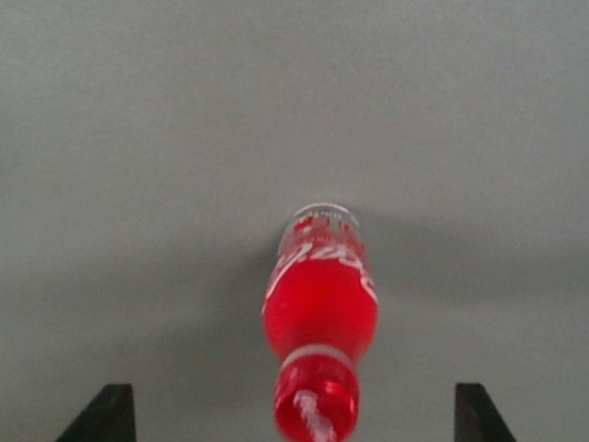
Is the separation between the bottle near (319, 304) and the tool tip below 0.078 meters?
Yes
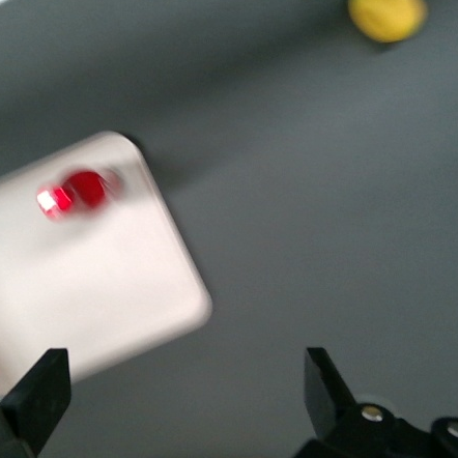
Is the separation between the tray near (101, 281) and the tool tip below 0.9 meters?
Yes
